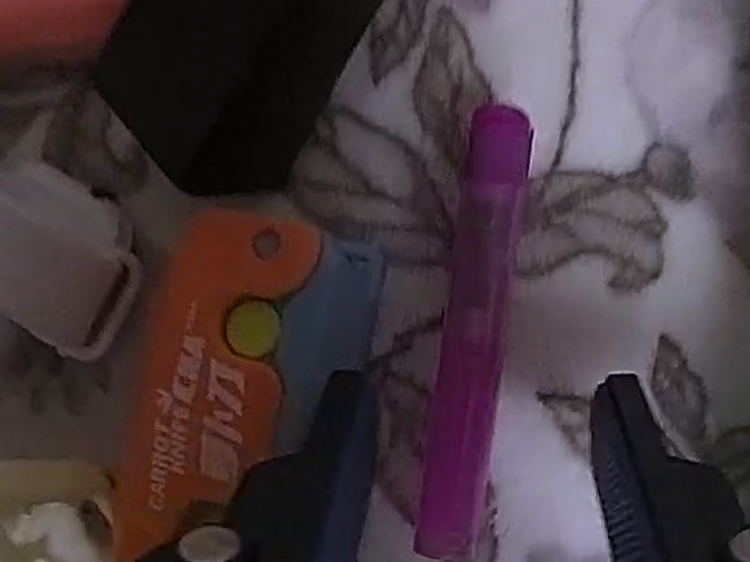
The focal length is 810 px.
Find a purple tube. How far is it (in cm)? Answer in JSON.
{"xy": [500, 136], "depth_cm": 14.4}
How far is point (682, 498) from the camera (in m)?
0.089
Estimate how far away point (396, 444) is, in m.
0.145
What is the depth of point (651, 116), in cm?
16.0
